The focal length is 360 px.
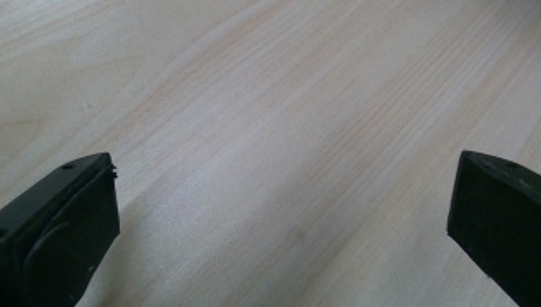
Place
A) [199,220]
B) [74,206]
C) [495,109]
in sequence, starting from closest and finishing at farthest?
[74,206] → [199,220] → [495,109]

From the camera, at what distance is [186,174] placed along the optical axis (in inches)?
4.71

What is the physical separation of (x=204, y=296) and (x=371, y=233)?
0.196 feet

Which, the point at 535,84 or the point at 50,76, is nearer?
the point at 50,76

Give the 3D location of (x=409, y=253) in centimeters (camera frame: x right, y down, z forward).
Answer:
(4.7, 3.4, 12.6)

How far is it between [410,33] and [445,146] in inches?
2.24

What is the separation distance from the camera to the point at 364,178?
0.133 metres

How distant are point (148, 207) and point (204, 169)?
0.073ft

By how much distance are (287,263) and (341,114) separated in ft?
0.202

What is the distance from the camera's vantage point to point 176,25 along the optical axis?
0.466ft

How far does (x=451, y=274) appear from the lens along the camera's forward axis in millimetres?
126

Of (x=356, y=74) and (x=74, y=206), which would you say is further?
(x=356, y=74)

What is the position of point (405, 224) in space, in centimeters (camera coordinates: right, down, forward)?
(4.8, 2.5, 13.0)

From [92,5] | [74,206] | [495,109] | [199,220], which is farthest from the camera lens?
[495,109]

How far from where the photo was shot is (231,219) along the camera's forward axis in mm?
117

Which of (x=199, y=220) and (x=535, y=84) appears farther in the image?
(x=535, y=84)

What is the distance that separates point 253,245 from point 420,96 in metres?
0.095

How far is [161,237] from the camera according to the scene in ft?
0.363

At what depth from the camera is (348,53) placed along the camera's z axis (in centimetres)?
15.5

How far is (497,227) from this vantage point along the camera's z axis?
0.081 m

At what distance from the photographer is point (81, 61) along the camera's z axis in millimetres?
127

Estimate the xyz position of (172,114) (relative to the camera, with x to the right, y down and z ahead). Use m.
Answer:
(-0.036, -0.014, 0.127)

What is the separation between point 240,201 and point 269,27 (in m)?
0.078
